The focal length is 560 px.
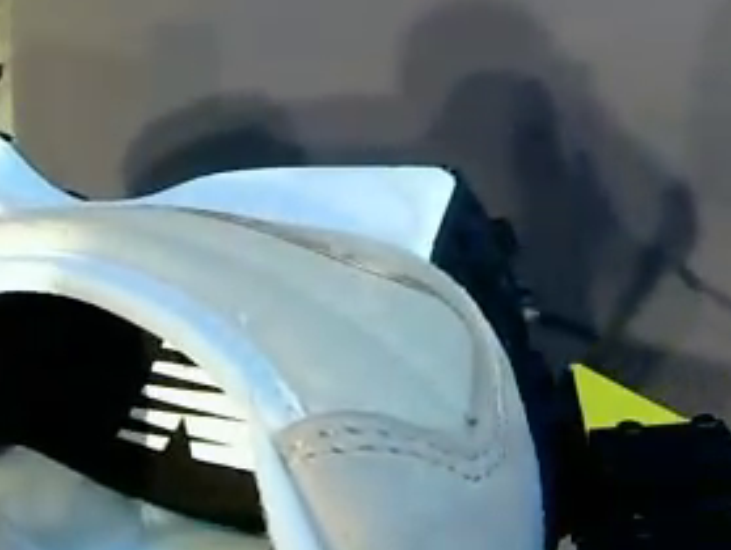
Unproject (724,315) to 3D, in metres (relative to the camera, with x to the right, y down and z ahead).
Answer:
(0.247, 0.039, 0.333)

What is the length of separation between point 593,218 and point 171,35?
1.093 ft

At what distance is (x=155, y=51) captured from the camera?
0.382 metres

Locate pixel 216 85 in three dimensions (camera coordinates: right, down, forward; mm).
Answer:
(-113, -128, 375)

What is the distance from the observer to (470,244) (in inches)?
4.74

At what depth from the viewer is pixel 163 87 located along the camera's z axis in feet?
1.271

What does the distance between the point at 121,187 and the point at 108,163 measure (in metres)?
0.023

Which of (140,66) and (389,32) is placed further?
(140,66)

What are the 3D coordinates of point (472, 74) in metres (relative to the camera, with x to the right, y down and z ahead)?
(0.066, -0.126, 0.330)

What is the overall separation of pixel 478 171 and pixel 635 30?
13.9 cm

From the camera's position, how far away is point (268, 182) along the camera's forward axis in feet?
0.423

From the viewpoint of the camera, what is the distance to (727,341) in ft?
1.108

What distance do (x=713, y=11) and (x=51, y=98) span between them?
1.749 ft

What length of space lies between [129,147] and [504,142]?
28.9 cm

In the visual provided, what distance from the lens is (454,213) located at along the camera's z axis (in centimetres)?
12.1

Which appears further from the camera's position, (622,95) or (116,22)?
(116,22)

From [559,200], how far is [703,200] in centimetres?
10.0

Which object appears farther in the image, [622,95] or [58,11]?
[58,11]

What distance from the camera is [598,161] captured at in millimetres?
325

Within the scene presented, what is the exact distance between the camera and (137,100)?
0.396 m

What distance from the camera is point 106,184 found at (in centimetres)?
42.3
